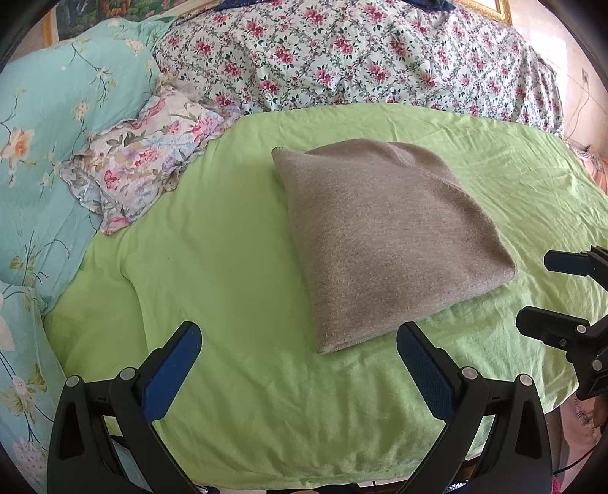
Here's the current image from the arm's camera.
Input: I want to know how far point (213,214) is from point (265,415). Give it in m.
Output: 0.292 meters
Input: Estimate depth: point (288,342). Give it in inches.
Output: 8.2 inches
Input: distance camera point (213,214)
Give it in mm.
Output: 348 millimeters
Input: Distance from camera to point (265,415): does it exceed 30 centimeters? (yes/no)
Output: no
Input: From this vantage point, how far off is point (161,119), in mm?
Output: 412 millimeters
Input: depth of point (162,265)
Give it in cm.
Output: 29.3 centimeters
